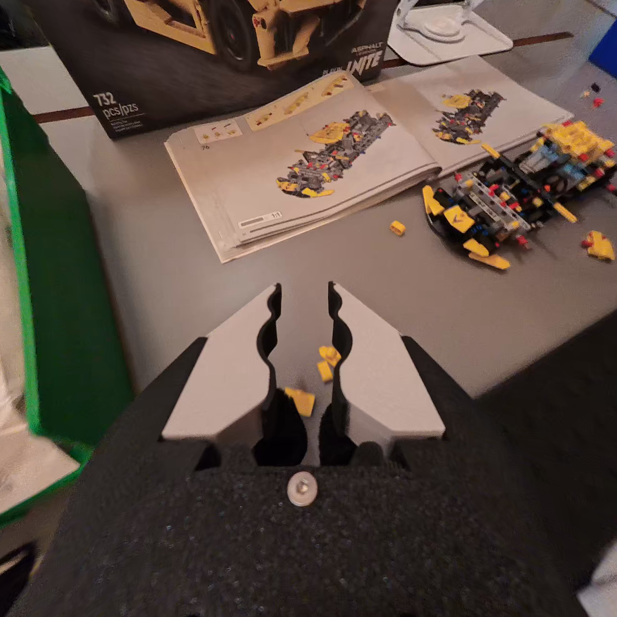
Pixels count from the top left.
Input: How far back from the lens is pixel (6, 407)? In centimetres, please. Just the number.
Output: 11.8
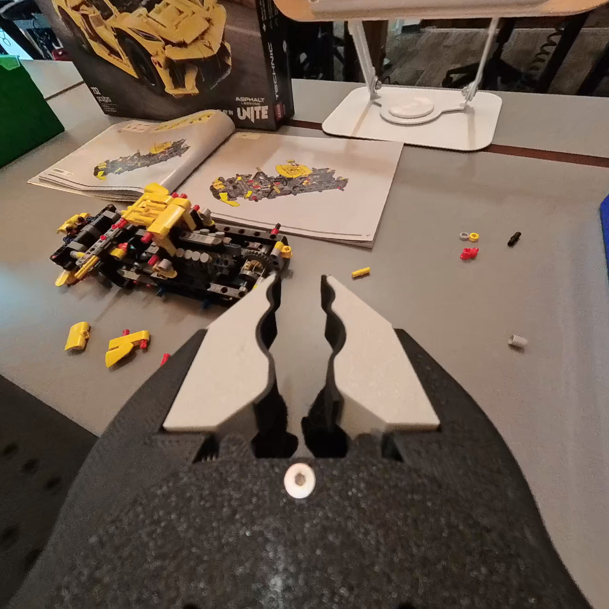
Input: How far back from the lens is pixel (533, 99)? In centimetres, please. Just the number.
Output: 36.1
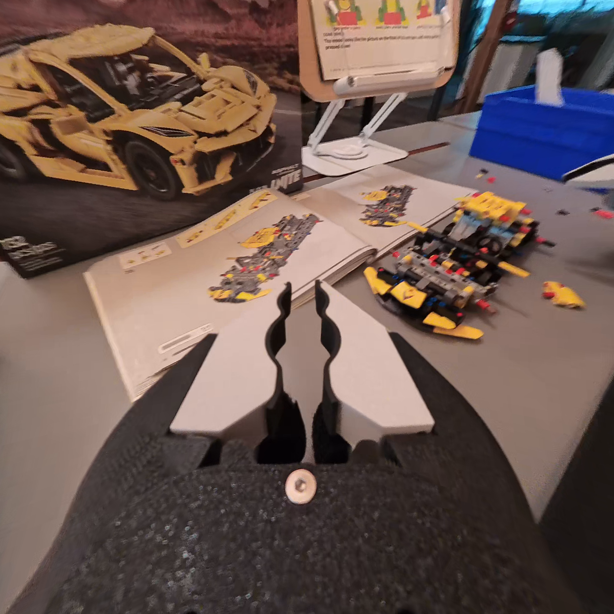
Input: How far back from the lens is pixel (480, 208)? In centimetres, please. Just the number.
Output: 25.6
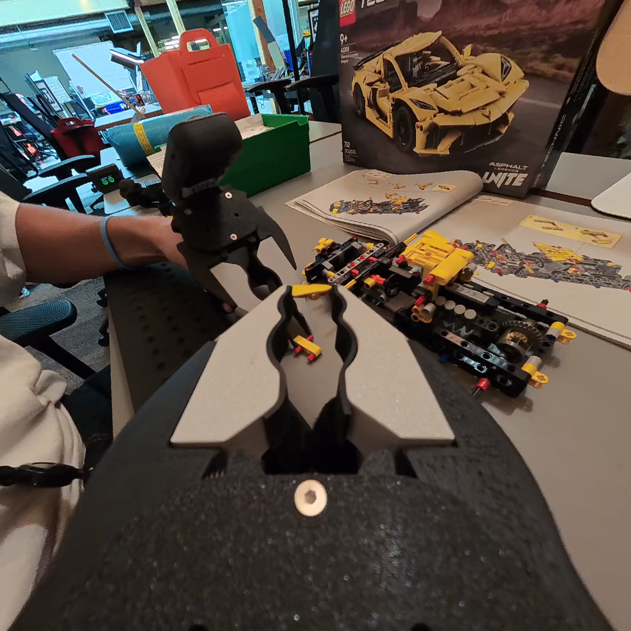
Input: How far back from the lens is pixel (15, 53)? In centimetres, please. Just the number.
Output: 390.0
